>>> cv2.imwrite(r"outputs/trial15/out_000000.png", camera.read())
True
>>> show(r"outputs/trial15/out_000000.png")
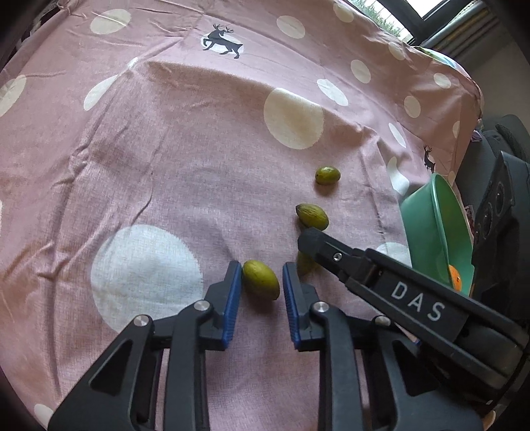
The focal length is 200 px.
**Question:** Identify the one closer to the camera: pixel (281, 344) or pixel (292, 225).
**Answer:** pixel (281, 344)

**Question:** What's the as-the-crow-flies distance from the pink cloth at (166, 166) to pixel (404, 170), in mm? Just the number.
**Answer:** 371

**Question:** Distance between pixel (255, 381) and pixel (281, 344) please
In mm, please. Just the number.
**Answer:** 33

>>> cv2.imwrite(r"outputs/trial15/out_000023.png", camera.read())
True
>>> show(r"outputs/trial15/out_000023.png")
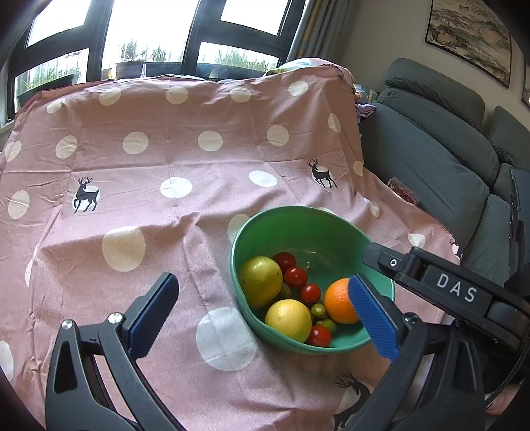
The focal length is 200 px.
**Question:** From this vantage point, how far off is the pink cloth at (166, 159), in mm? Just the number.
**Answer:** 424

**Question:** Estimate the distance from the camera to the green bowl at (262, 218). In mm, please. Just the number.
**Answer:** 262

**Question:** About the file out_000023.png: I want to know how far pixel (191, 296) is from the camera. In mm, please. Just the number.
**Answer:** 213

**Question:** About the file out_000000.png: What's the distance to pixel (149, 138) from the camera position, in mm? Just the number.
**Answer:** 122

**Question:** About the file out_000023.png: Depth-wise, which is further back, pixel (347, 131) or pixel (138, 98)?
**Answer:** pixel (347, 131)

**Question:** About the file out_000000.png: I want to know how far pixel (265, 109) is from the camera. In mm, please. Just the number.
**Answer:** 168

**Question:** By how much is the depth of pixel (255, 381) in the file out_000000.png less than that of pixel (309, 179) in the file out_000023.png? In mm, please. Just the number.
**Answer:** 446

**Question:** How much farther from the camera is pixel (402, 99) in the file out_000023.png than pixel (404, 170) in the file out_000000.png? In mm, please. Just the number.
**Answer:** 368

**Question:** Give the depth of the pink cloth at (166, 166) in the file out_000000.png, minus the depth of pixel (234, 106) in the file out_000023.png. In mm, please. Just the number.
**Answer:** -410

